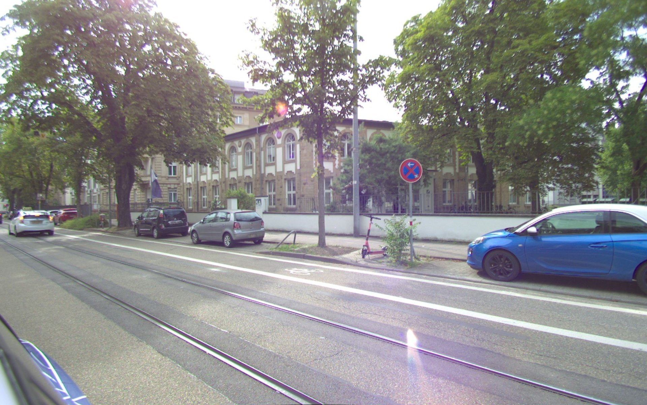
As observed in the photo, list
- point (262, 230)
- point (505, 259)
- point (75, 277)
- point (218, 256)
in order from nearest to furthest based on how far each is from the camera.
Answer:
point (505, 259) < point (75, 277) < point (218, 256) < point (262, 230)

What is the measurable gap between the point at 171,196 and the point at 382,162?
36883mm

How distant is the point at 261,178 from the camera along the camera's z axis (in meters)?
29.0

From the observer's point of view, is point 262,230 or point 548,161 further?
point 548,161

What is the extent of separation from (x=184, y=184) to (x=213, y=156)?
20.6 m

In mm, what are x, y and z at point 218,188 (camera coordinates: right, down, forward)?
(-10229, -1265, 34235)

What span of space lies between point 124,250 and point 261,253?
5.34 m

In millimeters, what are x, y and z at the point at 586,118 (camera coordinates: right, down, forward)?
(10918, -3294, 13720)

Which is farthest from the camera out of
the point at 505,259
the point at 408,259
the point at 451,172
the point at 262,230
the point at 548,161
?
the point at 451,172

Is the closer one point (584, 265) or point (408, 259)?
point (584, 265)

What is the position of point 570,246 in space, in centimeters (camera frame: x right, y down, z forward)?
(444, 78, 594)

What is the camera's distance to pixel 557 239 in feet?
20.0

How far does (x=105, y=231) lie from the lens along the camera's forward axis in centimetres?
2323

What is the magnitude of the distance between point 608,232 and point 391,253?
459cm

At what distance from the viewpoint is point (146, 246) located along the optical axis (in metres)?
14.4

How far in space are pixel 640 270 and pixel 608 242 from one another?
56 cm

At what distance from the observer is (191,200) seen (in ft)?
124

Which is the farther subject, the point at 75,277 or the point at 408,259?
the point at 408,259

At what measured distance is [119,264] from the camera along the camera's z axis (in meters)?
9.16

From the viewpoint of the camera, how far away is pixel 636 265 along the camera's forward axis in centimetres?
539

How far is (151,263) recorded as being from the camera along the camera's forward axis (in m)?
9.31

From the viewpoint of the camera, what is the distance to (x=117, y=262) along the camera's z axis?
31.8 feet

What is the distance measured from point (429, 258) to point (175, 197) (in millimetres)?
45030
